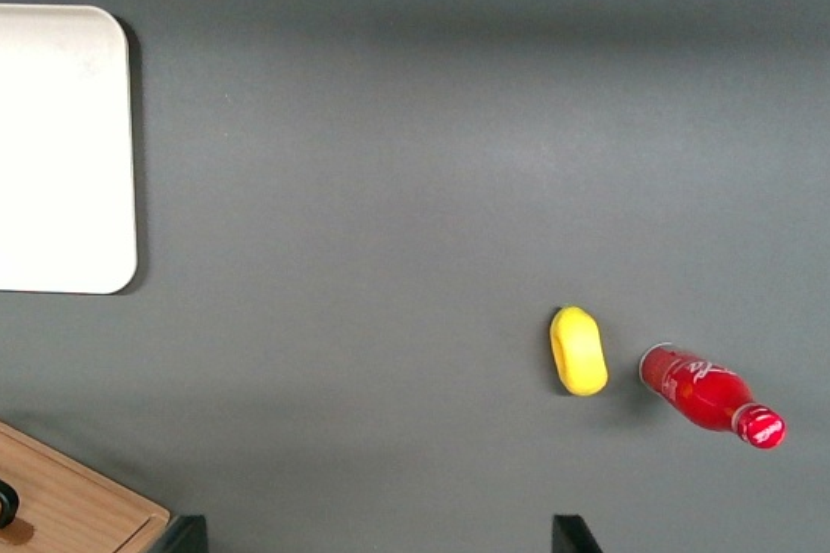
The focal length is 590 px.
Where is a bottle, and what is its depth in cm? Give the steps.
Location: (700, 387)
Opposite edges: (699, 424), (727, 368)
Size in pixels = sqrt((727 - 699)^2 + (424 - 368)^2) = 63 px
Real size: about 5.2 cm
Distance from the camera = focal length * real size / size in pixels = 590 * 5.2 / 63 = 48.7 cm
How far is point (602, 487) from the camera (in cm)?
59.8
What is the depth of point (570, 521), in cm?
13.0
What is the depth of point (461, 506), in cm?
60.4
